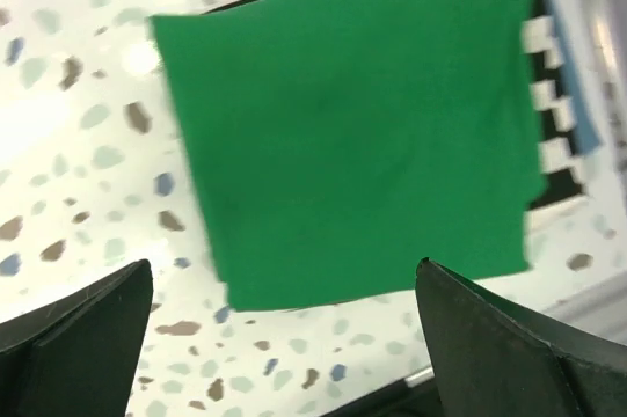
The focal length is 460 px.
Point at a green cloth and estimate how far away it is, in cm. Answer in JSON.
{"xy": [359, 118], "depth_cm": 24.6}
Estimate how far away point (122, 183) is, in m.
0.301
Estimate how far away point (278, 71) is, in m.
0.234
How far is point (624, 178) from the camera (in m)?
0.356
